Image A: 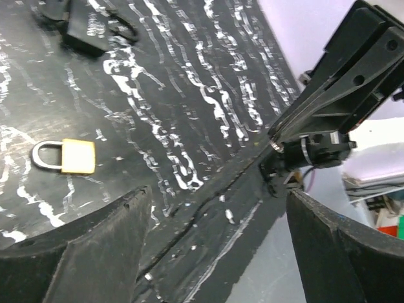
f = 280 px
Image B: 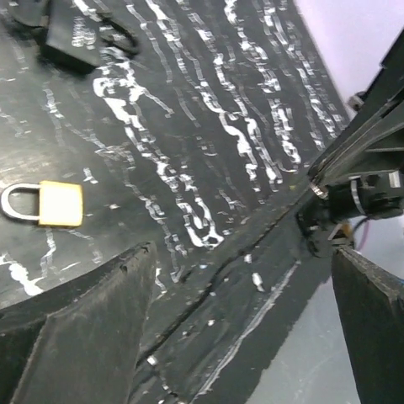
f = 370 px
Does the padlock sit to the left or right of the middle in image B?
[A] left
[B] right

A

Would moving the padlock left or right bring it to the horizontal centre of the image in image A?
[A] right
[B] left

A

